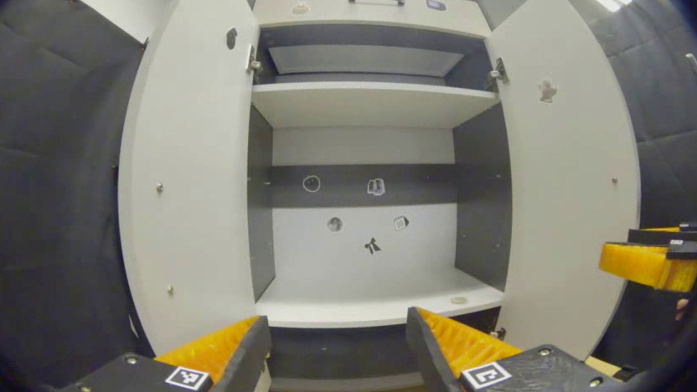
Would you say the point at <470, 180> lies more than 100 cm from where the camera is? True or false?
false
Need depth of the white double-door shoe cabinet located at <370, 11> from the camera. Measure in centimeters.
45.8 cm
Depth-wise, the point at <353, 197> or the point at <499, 145>: which comes first?
the point at <499, 145>
What's the depth to the point at <471, 226>? Measure in centimeters.
68.8 cm
The point at <263, 98> and the point at <303, 188>: which of them is farther from the lens?
the point at <303, 188>
